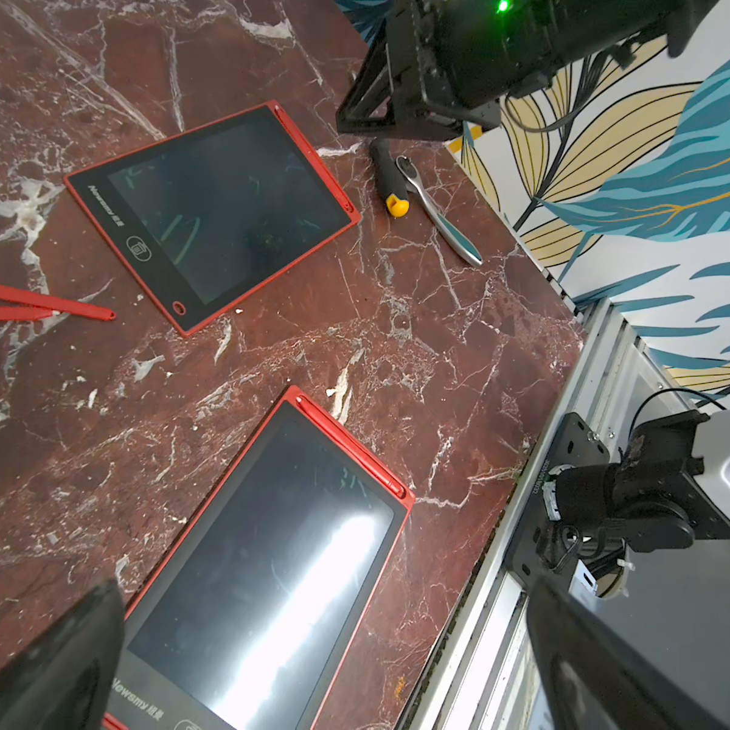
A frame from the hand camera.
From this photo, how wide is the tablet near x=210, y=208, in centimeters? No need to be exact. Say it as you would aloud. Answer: Fourteen centimetres
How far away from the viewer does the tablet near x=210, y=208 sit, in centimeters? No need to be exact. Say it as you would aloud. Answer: Thirty-five centimetres
